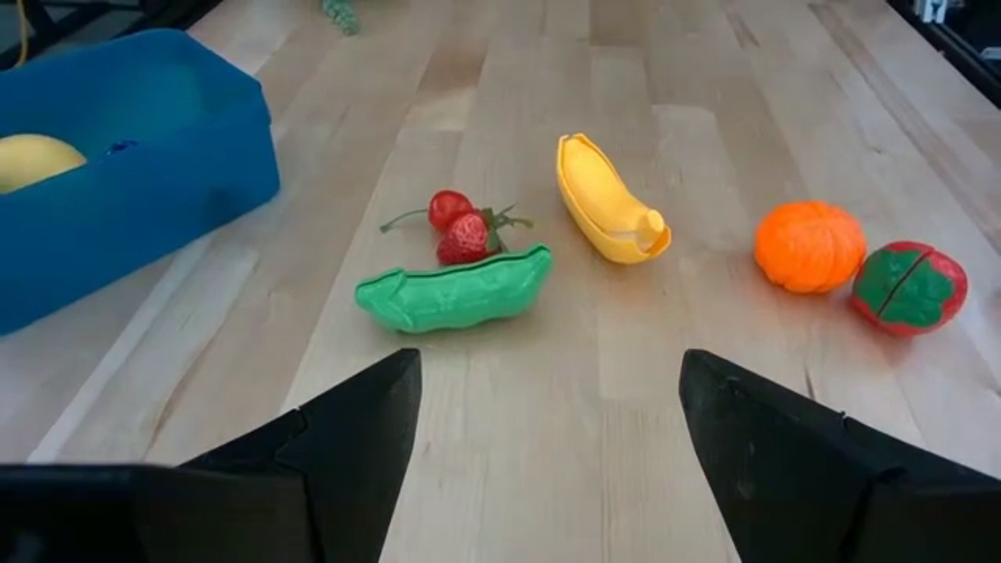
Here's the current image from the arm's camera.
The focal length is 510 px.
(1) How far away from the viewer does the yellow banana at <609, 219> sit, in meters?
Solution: 0.259 m
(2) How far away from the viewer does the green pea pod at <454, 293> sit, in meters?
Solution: 0.229 m
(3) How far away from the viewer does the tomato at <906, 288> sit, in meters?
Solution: 0.230 m
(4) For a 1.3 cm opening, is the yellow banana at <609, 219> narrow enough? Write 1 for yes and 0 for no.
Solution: 0
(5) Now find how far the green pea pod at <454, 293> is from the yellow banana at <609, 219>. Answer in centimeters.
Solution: 9.0 cm
